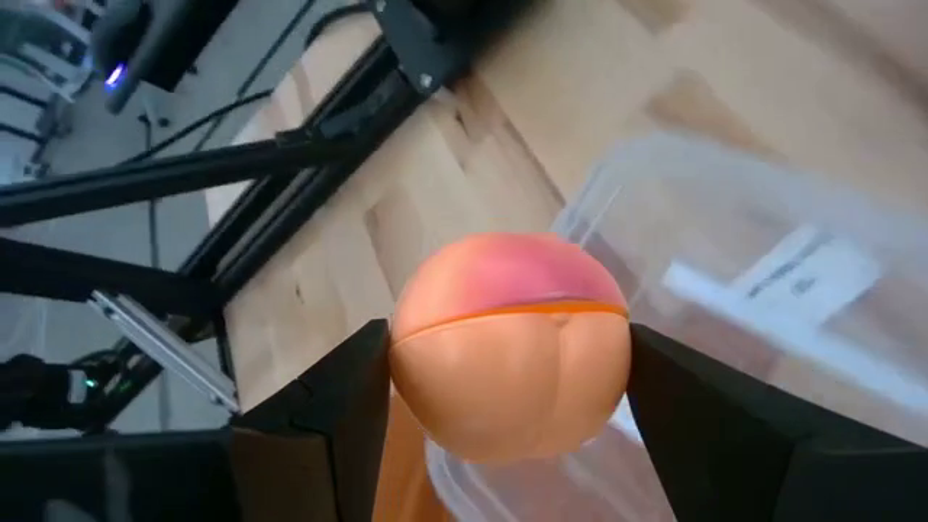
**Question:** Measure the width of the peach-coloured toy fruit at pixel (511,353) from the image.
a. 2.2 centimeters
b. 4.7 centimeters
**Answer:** b. 4.7 centimeters

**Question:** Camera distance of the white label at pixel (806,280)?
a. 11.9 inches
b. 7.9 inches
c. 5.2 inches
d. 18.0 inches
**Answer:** b. 7.9 inches

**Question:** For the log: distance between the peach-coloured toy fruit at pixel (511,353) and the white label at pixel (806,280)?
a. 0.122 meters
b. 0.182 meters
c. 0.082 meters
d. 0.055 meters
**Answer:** b. 0.182 meters

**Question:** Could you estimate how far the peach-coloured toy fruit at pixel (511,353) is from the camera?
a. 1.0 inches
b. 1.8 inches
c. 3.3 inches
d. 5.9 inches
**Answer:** c. 3.3 inches

